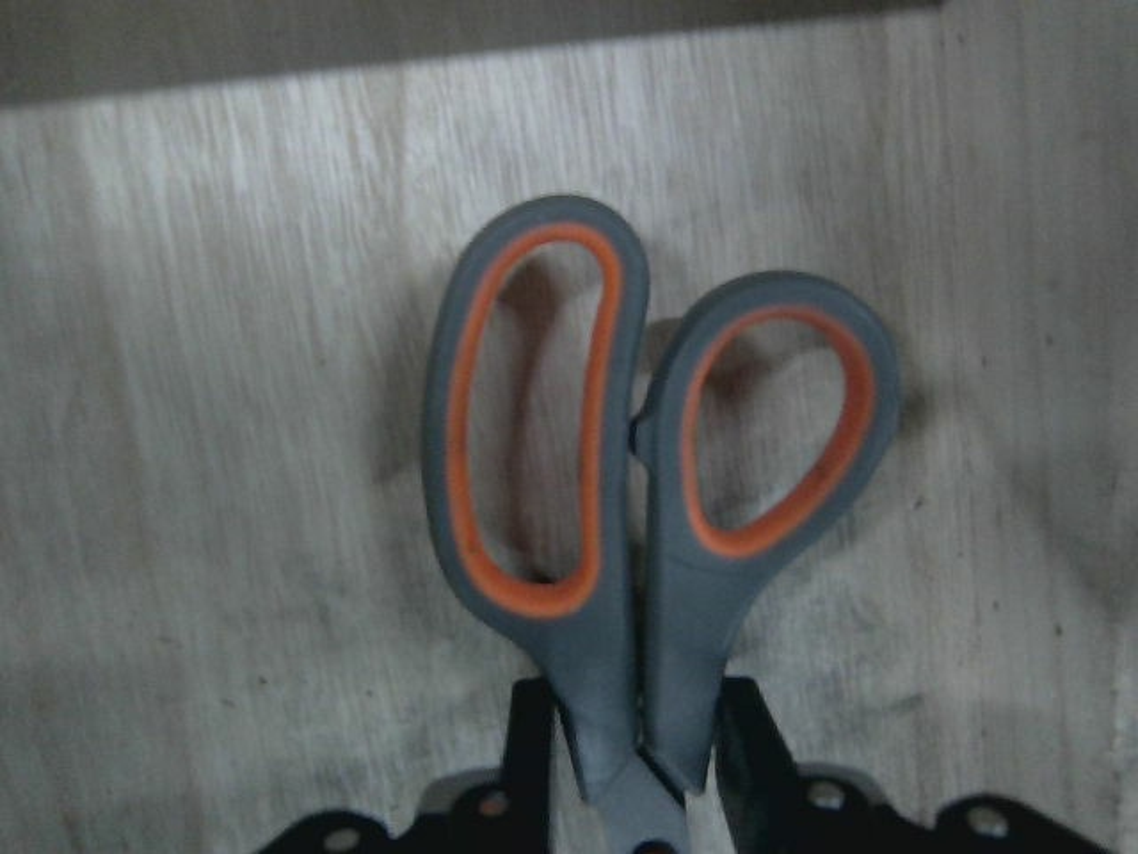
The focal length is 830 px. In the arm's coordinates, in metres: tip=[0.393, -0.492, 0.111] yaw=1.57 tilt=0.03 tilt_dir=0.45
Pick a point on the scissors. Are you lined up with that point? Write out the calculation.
Scissors: at (637, 701)
Where the gripper would land: (634, 727)
Error right in the picture ≈ -0.001 m
Error up in the picture ≈ 0.012 m
Picture right, in the arm's axes = (cos(yaw), sin(yaw)) = (cos(1.57), sin(1.57)) = (0.001, 1.000)
Picture up, in the arm's axes = (-sin(yaw), cos(yaw)) = (-1.000, 0.001)
Move = error right × picture right + error up × picture up = -0.001 × (0.001, 1.000) + 0.012 × (-1.000, 0.001) = (-0.012, -0.001) m
Target = tip + move = (0.393, -0.492) + (-0.012, -0.001) = (0.381, -0.493) m
Distance to move = √((-0.012)² + (-0.001)²) = 0.012 m
Lined up (within 0.02 m)? 0.012 < 0.02, so yes
